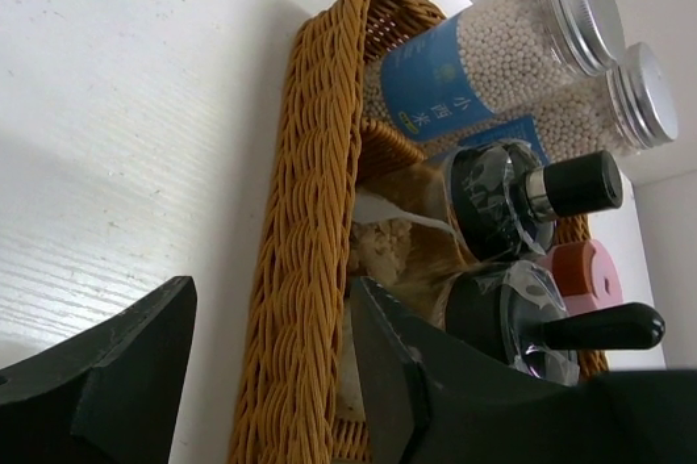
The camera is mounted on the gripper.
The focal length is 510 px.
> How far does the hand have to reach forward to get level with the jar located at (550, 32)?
5.2 inches
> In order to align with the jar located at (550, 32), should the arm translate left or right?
Right
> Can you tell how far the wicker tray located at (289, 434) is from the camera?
7.7 inches
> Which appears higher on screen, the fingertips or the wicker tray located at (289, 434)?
The fingertips
